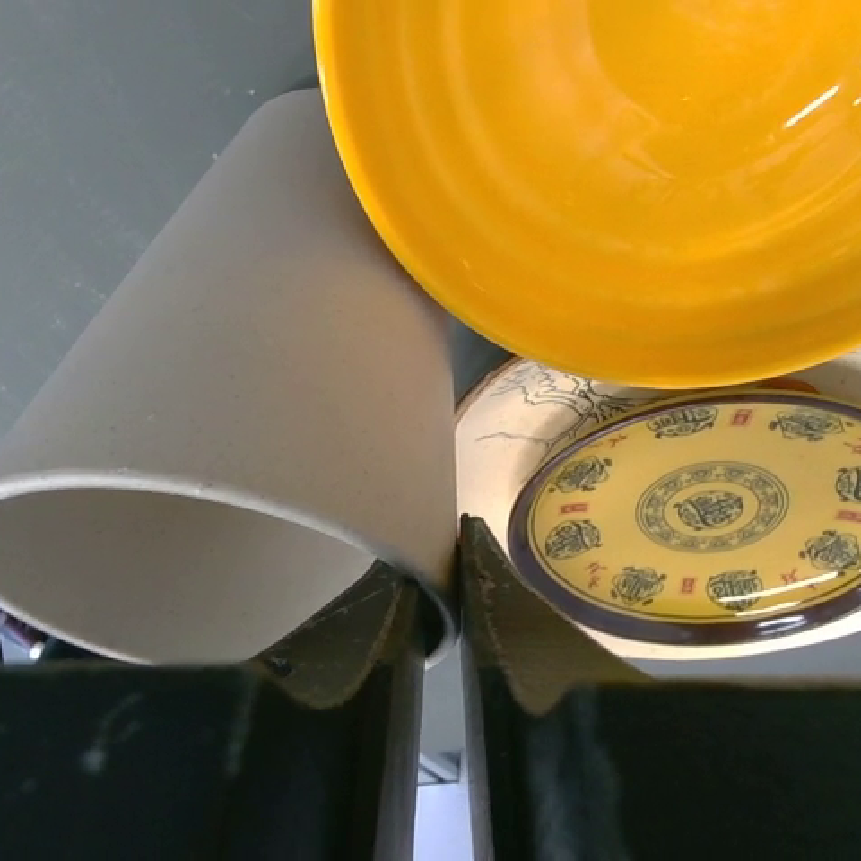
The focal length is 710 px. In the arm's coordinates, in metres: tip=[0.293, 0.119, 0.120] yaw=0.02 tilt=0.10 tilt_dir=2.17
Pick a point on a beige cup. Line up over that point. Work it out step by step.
Beige cup: pixel (235, 443)
Spot straight below the gripper: (465, 262)
Offset right in the image ≈ -0.027 m
Offset up in the image ≈ 0.052 m (measured in the arm's xy plane; from this camera angle, the point appears below the landing spot)
Image right, in the arm's axes = (cos(yaw), sin(yaw)) = (cos(0.02), sin(0.02)) = (1.000, 0.020)
Image up, in the arm's axes = (-sin(yaw), cos(yaw)) = (-0.020, 1.000)
Move = offset right · image right + offset up · image up = -0.027 · (1.000, 0.020) + 0.052 · (-0.020, 1.000) = (-0.028, 0.051) m
New position = tip + move = (0.293, 0.119) + (-0.028, 0.051) = (0.265, 0.170) m
Length of the move = √((-0.028)² + 0.051²) = 0.058 m
Lined up before the move (within 0.02 m)? 0.058 ≥ 0.02, so no
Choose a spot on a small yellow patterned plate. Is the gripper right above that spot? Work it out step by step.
Small yellow patterned plate: pixel (725, 519)
Spot straight below the gripper: (465, 262)
Offset right in the image ≈ 0.102 m
Offset up in the image ≈ -0.090 m
Image right, in the arm's axes = (cos(yaw), sin(yaw)) = (cos(0.02), sin(0.02)) = (1.000, 0.020)
Image up, in the arm's axes = (-sin(yaw), cos(yaw)) = (-0.020, 1.000)
Move = offset right · image right + offset up · image up = 0.102 · (1.000, 0.020) + (-0.090) · (-0.020, 1.000) = (0.104, -0.088) m
New position = tip + move = (0.293, 0.119) + (0.104, -0.088) = (0.397, 0.031) m
Length of the move = √(0.104² + (-0.088)²) = 0.136 m
Lined up (within 0.02 m)? 0.136 ≥ 0.02, so no
